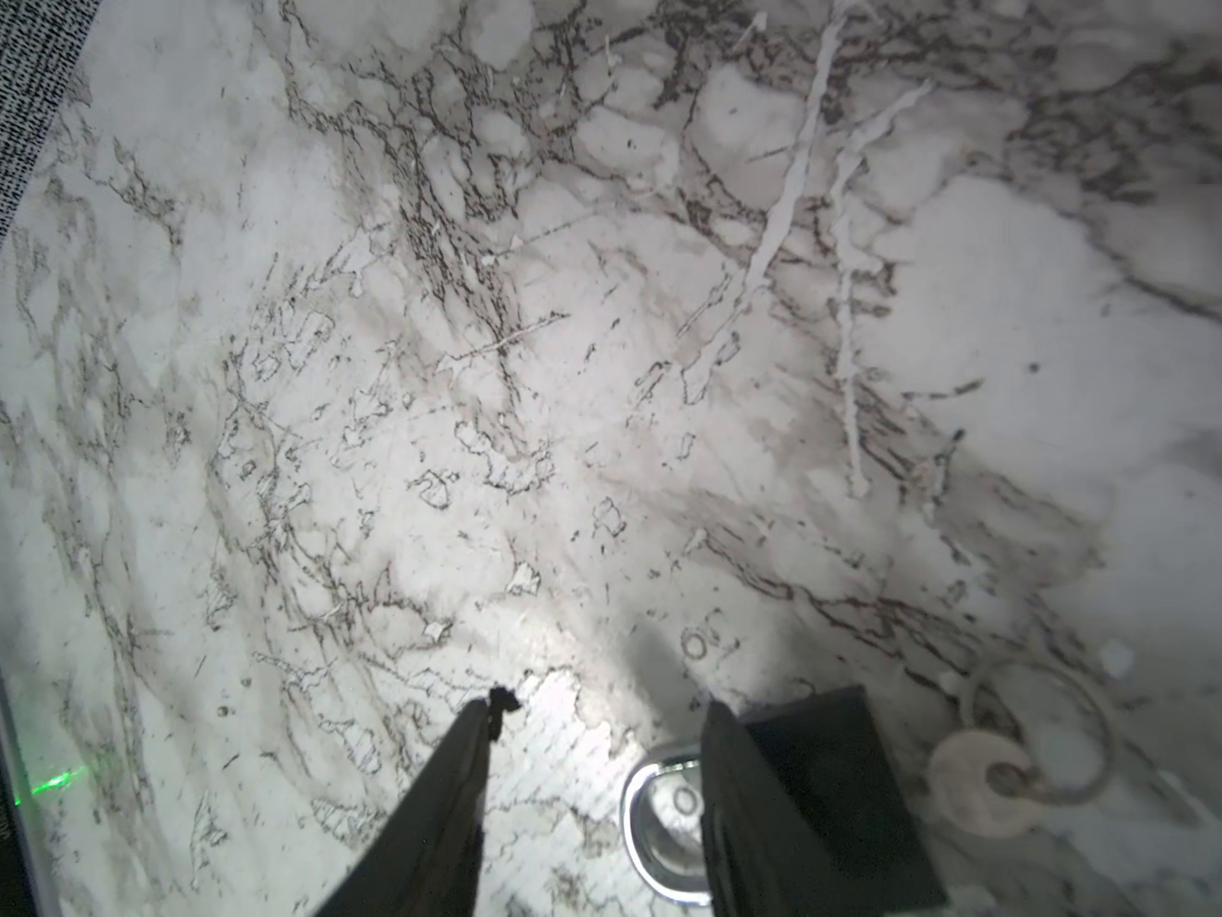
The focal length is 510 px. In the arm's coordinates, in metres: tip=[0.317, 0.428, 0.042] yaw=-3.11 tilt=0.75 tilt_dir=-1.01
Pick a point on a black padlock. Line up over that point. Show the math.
Black padlock: pixel (832, 793)
Spot straight below the gripper: (643, 692)
Offset right in the picture ≈ 0.039 m
Offset up in the picture ≈ -0.009 m
Picture right, in the arm's axes = (cos(yaw), sin(yaw)) = (cos(-3.11), sin(-3.11)) = (-1.000, -0.032)
Picture up, in the arm's axes = (-sin(yaw), cos(yaw)) = (0.032, -1.000)
Move = offset right × picture right + offset up × picture up = 0.039 × (-1.000, -0.032) + (-0.009) × (0.032, -1.000) = (-0.039, 0.008) m
Target = tip + move = (0.317, 0.428) + (-0.039, 0.008) = (0.278, 0.436) m
Distance to move = √((-0.039)² + 0.008²) = 0.040 m
Lined up before moving (within 0.02 m)? 0.040 ≥ 0.02, so no
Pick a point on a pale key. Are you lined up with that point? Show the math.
Pale key: pixel (979, 782)
Spot straight below the gripper: (643, 692)
Offset right in the picture ≈ 0.063 m
Offset up in the picture ≈ -0.007 m
Picture right, in the arm's axes = (cos(yaw), sin(yaw)) = (cos(-3.11), sin(-3.11)) = (-1.000, -0.032)
Picture up, in the arm's axes = (-sin(yaw), cos(yaw)) = (0.032, -1.000)
Move = offset right × picture right + offset up × picture up = 0.063 × (-1.000, -0.032) + (-0.007) × (0.032, -1.000) = (-0.063, 0.005) m
Target = tip + move = (0.317, 0.428) + (-0.063, 0.005) = (0.254, 0.433) m
Distance to move = √((-0.063)² + 0.005²) = 0.063 m
Lined up (within 0.02 m)? 0.063 ≥ 0.02, so no
